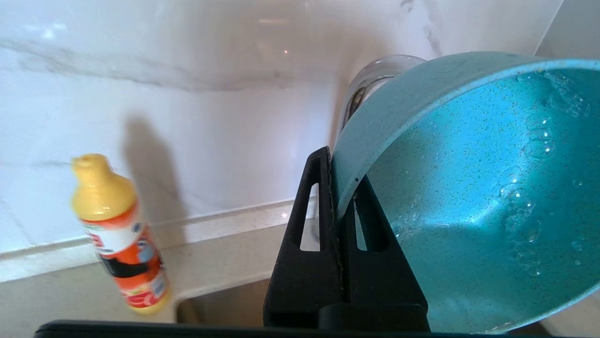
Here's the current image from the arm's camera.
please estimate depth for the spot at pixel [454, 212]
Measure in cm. 16.7 centimeters from the camera.
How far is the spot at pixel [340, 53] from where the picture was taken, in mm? I'd estimate 440 millimeters.
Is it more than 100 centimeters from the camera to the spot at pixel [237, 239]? no
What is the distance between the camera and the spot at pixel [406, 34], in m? About 0.462 meters.
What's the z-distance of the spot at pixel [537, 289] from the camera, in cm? The camera is 13.5 centimeters from the spot at pixel [537, 289].
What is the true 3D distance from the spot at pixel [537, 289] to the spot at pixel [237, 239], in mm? I'd say 457 millimeters.
